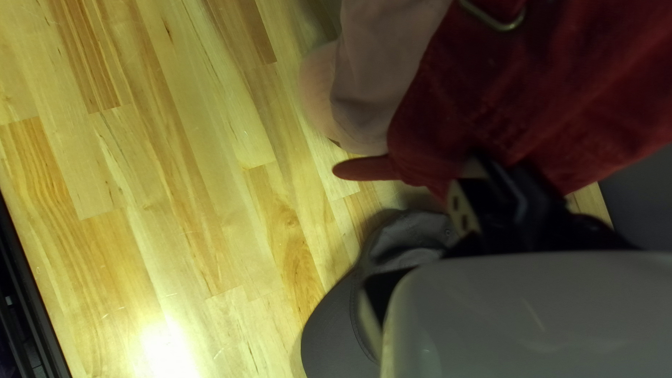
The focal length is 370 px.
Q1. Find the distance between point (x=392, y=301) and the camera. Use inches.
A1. ~3.0 in

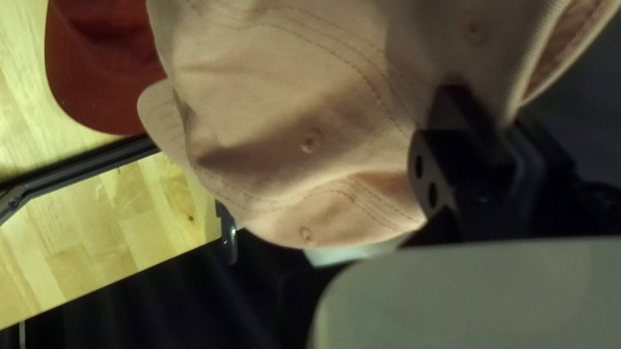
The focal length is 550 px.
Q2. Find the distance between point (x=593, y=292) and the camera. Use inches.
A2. ~3.0 in

